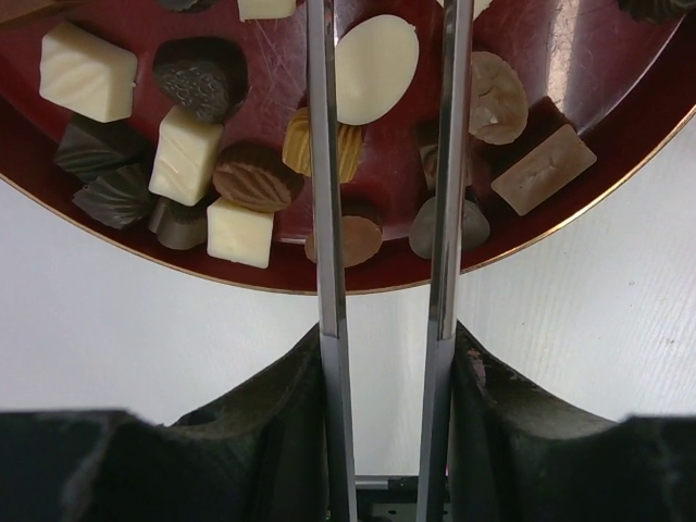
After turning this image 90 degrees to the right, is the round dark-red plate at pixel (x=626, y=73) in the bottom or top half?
bottom

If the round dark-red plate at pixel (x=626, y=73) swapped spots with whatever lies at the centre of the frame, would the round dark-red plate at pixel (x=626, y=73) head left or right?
left

